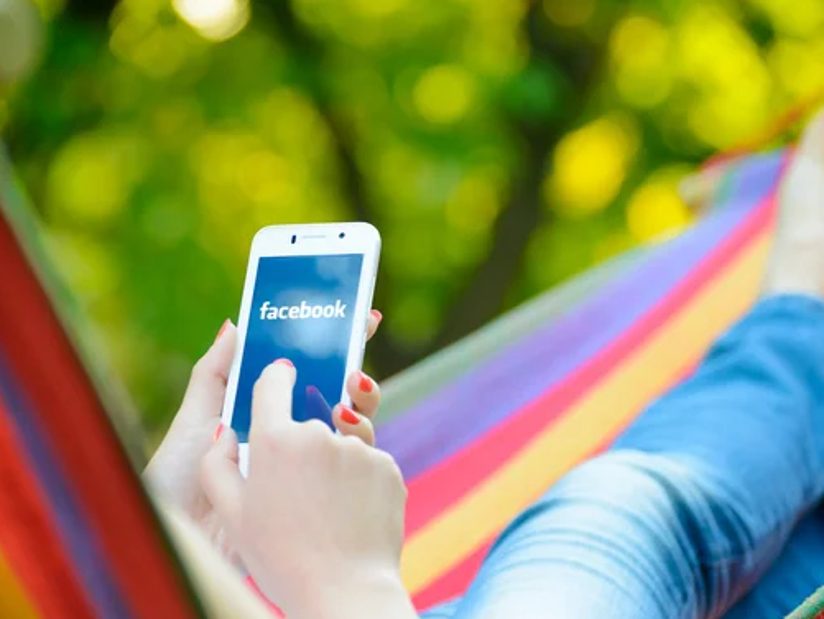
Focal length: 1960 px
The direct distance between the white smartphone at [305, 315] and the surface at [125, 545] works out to 0.268 metres.
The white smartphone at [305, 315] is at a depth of 0.984 metres.
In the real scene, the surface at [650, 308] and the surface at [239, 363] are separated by 0.554 metres, point to point.
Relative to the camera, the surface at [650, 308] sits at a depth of 1.470 metres.
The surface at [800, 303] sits 1.268 metres from the camera.
